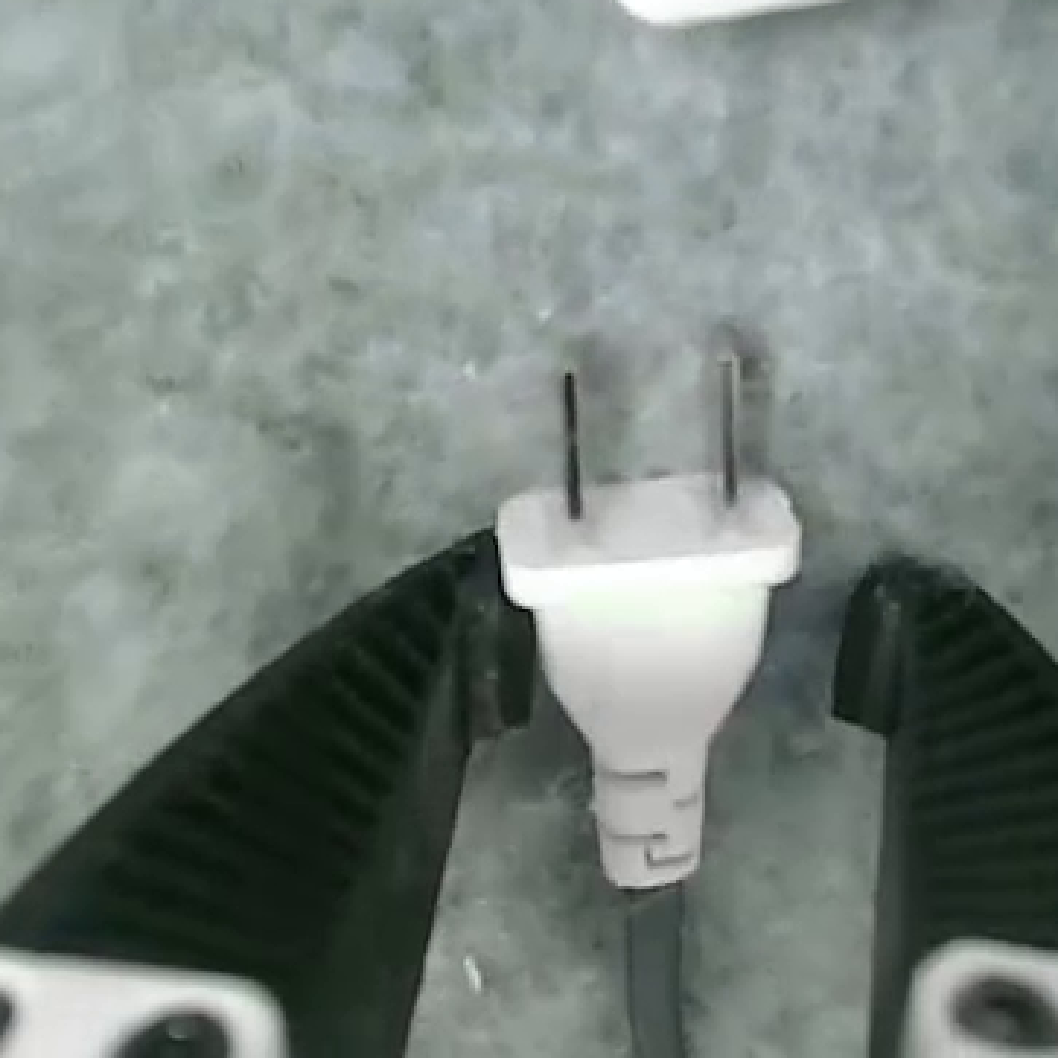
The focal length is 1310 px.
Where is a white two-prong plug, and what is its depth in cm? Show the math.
Position in the image: (648, 578)
Opposite edges: (541, 657), (797, 566)
Size in the image = √((797 - 541)² + (657 - 566)²) = 272 px
Real size ≈ 2.2 cm
Depth = focal length × real size / size in the image = 1310 × 2.2 / 272 = 10.6 cm
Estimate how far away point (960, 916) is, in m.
0.08
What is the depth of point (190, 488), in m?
0.11
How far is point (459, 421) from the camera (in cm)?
11.1
